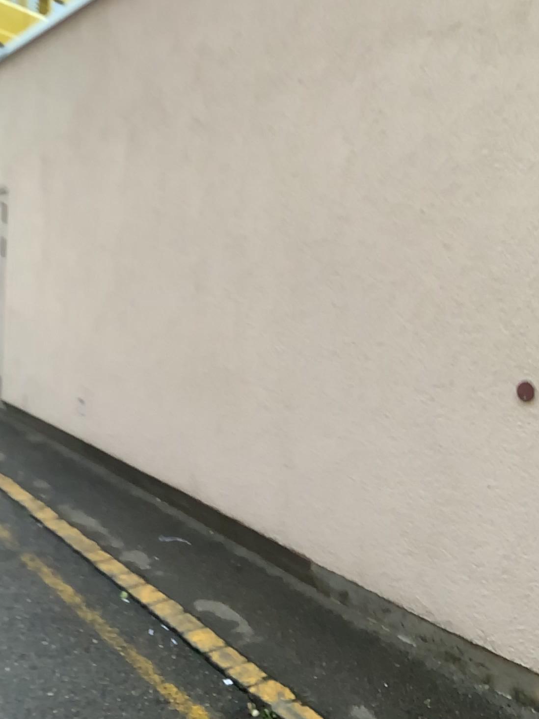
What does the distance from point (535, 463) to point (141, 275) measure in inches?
116

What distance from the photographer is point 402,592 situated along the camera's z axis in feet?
10.8

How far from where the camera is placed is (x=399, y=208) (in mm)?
3272

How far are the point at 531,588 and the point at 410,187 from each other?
5.25 ft

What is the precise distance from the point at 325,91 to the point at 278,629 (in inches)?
94.2

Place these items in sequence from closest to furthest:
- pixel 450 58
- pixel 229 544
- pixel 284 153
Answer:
pixel 450 58 < pixel 284 153 < pixel 229 544

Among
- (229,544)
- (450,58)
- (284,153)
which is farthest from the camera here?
(229,544)

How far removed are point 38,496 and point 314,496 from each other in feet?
6.75

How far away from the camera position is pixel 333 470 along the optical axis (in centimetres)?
363

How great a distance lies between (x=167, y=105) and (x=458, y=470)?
2919 mm

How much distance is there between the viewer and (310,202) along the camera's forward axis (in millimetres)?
3730

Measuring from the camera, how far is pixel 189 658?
10.1 feet

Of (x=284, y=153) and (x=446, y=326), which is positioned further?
(x=284, y=153)

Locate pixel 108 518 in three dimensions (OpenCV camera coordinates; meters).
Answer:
(-0.94, 0.93, 4.62)

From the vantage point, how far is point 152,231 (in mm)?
4851

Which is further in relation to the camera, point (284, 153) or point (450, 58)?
point (284, 153)

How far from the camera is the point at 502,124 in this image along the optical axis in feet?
9.37

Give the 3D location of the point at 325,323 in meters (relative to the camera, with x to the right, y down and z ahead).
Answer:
(0.26, -0.17, 3.66)

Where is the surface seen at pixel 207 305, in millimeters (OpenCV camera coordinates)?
(-346, -306, 4414)

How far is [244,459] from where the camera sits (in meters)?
4.19

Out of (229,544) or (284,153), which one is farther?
(229,544)

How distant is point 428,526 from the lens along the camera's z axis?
10.4ft

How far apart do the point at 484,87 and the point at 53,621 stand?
2726mm
